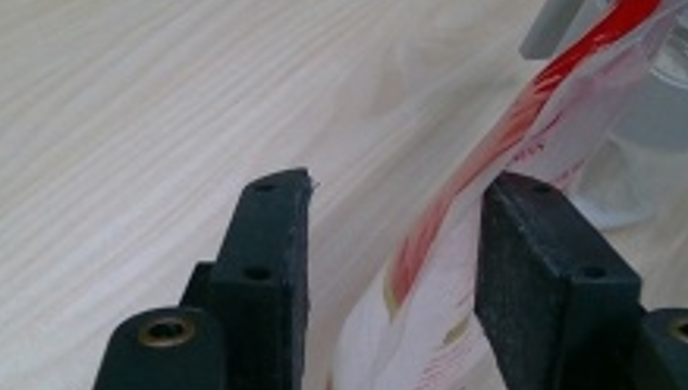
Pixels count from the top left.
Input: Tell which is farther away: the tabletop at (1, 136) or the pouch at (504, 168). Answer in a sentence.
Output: The tabletop, it's more distant.
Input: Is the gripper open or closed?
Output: It's open
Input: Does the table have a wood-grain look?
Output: Yes, the table has a pale wood-grain look.
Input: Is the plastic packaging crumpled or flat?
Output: Crumpled
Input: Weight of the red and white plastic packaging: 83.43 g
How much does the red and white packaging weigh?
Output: 83.43 g
